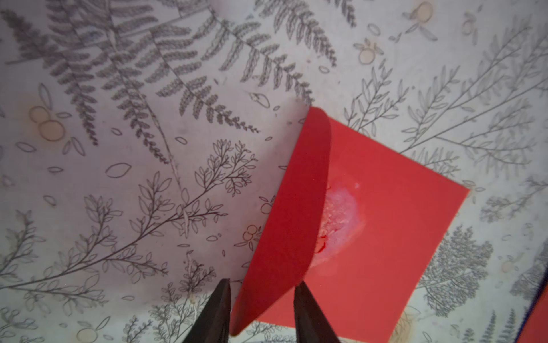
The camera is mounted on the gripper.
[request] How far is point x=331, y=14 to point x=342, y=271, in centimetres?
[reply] Looks like 11.8 cm.
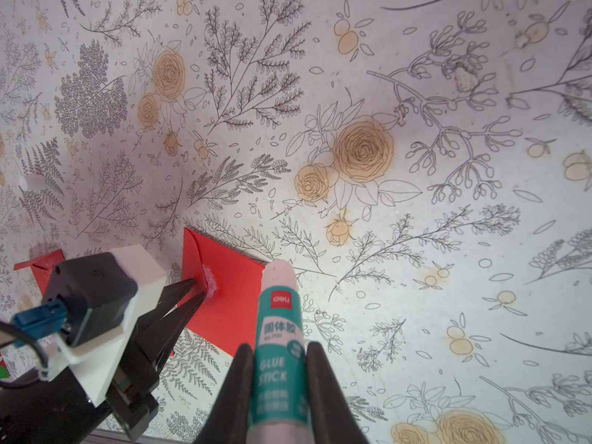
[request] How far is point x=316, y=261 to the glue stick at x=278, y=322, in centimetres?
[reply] Looks like 11.6 cm.
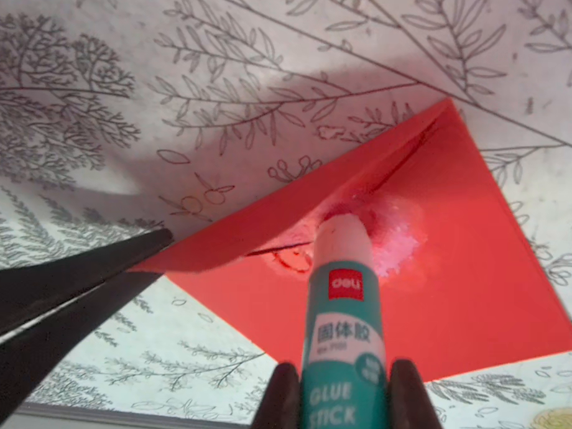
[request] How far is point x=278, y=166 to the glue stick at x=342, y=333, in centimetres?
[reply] Looks like 5.5 cm.
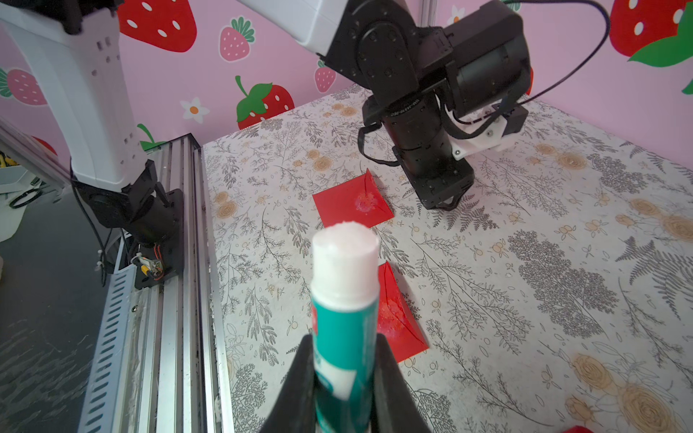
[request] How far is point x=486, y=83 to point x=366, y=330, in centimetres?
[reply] Looks like 23.0 cm.
